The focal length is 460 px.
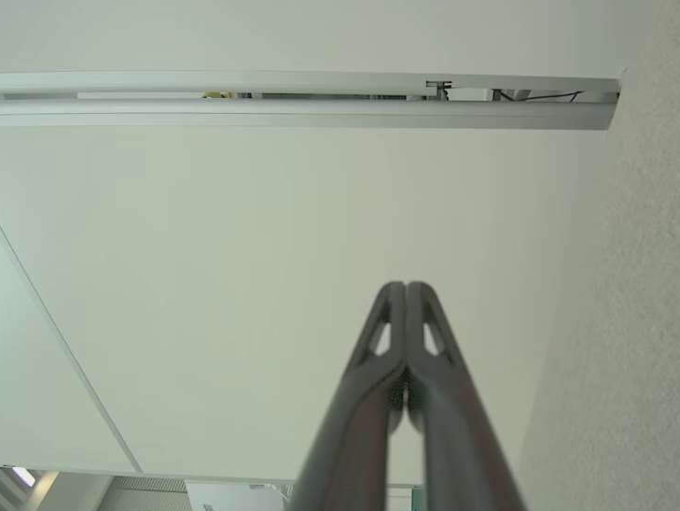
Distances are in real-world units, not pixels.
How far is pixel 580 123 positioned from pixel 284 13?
429 mm

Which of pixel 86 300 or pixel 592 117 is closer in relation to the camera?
pixel 592 117

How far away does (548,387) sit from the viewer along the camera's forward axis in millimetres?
451

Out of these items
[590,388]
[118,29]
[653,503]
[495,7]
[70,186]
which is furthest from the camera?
[70,186]

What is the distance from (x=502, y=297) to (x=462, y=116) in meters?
0.35

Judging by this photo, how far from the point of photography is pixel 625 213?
280mm

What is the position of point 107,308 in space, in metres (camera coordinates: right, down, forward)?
(-0.450, 0.105, 0.976)

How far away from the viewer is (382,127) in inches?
26.44

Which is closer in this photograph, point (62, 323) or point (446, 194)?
point (446, 194)

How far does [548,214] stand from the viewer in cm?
70.0

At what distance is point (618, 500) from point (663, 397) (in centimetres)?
9.3

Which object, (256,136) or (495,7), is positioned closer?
(495,7)

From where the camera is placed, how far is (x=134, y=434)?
1224 mm

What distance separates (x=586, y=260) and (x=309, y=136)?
0.46m

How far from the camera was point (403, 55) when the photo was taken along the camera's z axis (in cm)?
61.4

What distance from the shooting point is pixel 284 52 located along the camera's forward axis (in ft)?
2.11

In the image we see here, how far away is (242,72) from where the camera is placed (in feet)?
2.20

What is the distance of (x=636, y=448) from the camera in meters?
0.24

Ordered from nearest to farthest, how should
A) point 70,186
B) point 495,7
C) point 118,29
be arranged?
point 495,7 → point 118,29 → point 70,186

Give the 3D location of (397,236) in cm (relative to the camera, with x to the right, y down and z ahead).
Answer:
(9.9, -3.3, 77.6)

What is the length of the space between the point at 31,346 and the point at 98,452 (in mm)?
389

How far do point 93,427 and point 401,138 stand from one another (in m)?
1.06

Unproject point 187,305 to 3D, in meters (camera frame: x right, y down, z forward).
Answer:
(-0.289, 0.097, 0.943)
